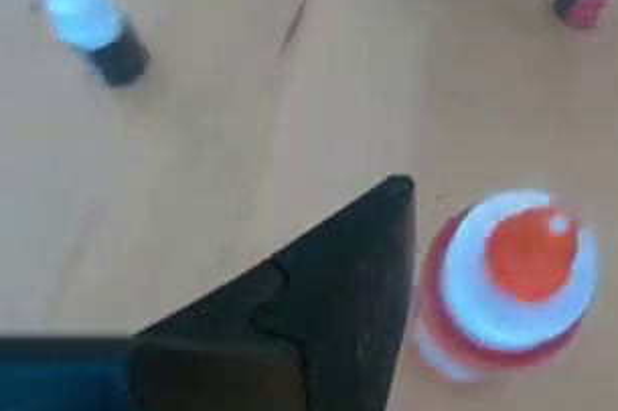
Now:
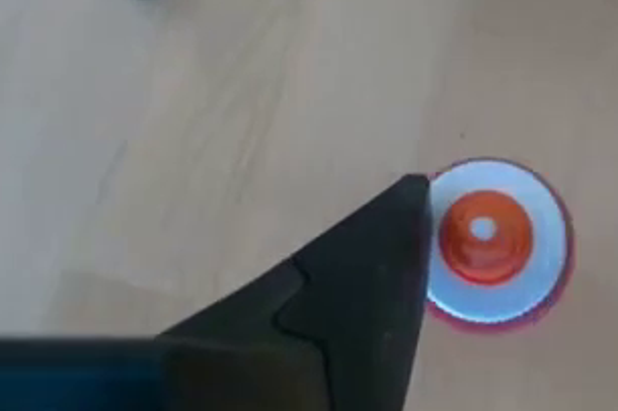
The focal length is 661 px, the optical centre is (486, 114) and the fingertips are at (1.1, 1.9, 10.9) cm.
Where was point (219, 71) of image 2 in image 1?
[195, 148]
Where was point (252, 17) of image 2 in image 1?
[225, 99]
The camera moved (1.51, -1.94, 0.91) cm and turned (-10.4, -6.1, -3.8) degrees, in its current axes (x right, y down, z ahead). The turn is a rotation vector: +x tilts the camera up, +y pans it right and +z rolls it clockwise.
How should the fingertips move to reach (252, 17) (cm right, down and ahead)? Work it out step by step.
Same point in image 1: (225, 99)
Lens distortion: small
With the camera's turn undone = (225, 99) rotated by (10.4, 6.1, 3.8) degrees = (304, -35)
Disparity in x = 304 - 252 = 52 px
Pixels from centre = 304 - 486 = -182 px
Depth = (focal length · move right - pixels from centre · move ahead) / disparity = (661 · 1.51 - (-182) · 0.91) / 52 = (998.11 - (-165.62)) / 52 = 1163.73 / 52 = 22.4 cm
Right of the camera = (x - centre x) · depth / focal length = (252 - 486) · 22.4 / 661 = -7.9 cm
Down from the camera = (y - centre y) · depth / focal length = (17 - 114) · 22.4 / 661 = -3.3 cm
From the fingertips = (right, down, depth) - fingertips = (-7.9, -3.3, 22.4) - (1.1, 1.9, 10.9) = (-9.0, -5.2, 11.5) cm
Between the fingers? no
